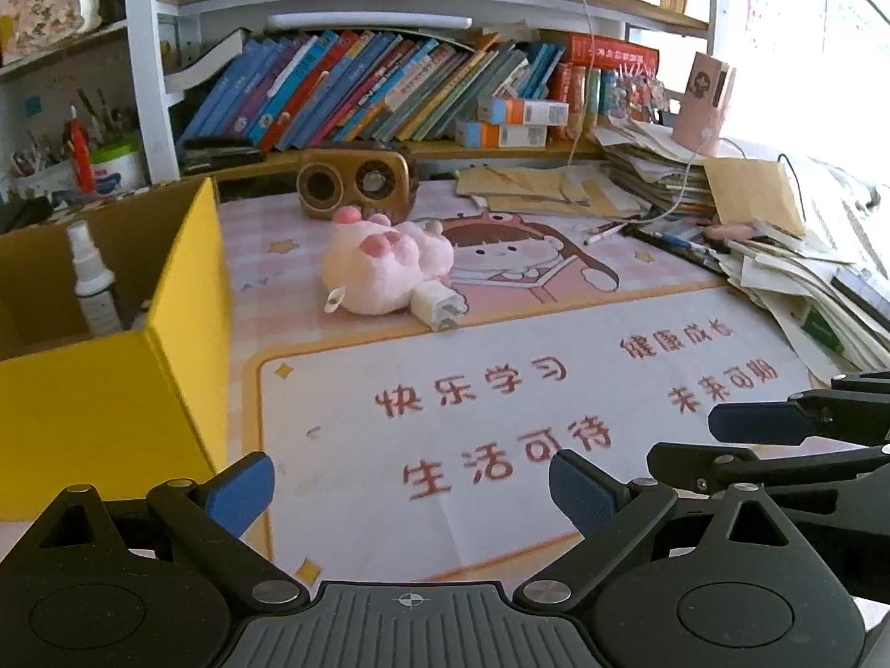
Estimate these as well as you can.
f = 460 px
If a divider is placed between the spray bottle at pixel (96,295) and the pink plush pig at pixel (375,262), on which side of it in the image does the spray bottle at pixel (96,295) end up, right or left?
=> Left.
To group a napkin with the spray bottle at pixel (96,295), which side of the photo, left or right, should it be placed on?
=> Left.
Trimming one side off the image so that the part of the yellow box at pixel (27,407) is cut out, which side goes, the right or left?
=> Left.
